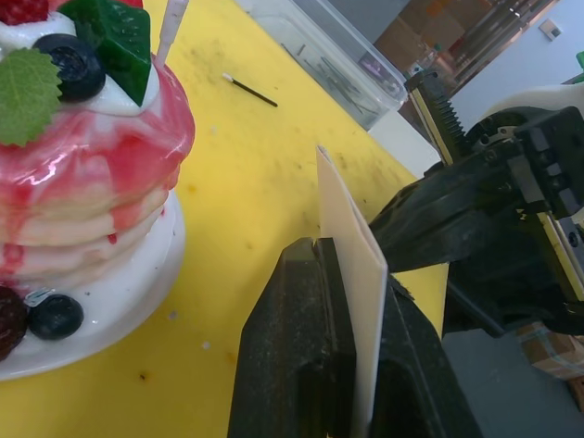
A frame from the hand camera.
is the camera less than 90 millimetres away from the surface at x=527, y=141
(yes/no)
=> No
Find the distance between the surface at x=527, y=141 and the surface at x=134, y=26. I need it in mm.
=> About 136 millimetres
What distance separates the surface at x=113, y=360 from the surface at x=49, y=111, in mm?
=> About 87 millimetres
Depth to the surface at x=113, y=360, please. I need it in mm.
=> About 123 millimetres
Distance to the surface at x=524, y=317 exceeds distance to the surface at x=49, y=111 by how much, in mm?
=> About 780 millimetres
Of the surface at x=10, y=347 and the surface at x=465, y=178, which sits deeper in the scene?
=> The surface at x=465, y=178
What's the range from the camera to the surface at x=134, y=26, in mm?
=> About 89 millimetres
